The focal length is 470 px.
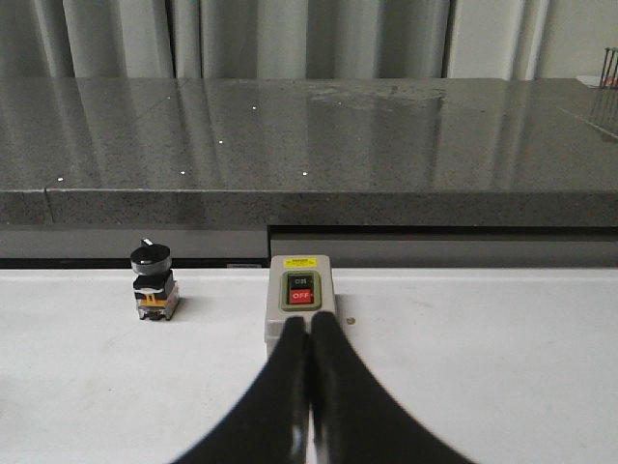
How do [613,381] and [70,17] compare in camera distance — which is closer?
[613,381]

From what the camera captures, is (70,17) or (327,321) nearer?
(327,321)

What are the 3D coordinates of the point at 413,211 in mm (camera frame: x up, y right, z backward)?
(10, 110, -486)

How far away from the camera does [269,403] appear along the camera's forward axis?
2.96 inches

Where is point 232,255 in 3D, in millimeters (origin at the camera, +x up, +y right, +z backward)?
(-39, -83, -535)

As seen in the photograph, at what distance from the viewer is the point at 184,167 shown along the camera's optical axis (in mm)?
541

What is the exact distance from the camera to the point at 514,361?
39.9 centimetres

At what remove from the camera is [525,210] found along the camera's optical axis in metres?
0.483

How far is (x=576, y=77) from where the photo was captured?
1.035m

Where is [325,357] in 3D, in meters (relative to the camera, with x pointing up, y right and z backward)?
(-0.026, 0.004, -0.090)

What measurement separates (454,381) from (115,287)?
0.341 meters

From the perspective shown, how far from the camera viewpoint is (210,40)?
1.004 metres

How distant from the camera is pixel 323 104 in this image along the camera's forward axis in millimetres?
820

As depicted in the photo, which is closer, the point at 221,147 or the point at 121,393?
the point at 121,393

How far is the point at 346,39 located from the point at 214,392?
0.895 meters

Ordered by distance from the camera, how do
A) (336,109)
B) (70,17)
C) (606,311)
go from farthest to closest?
1. (70,17)
2. (336,109)
3. (606,311)

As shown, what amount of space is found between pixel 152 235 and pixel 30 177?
14.2 cm

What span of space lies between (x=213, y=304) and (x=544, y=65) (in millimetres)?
927

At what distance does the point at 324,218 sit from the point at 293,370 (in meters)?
0.408

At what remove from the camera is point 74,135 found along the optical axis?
0.653 m

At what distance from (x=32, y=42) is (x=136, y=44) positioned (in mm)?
236

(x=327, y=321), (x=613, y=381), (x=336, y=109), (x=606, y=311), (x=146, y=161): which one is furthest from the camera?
(x=336, y=109)

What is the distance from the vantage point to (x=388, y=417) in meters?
0.071
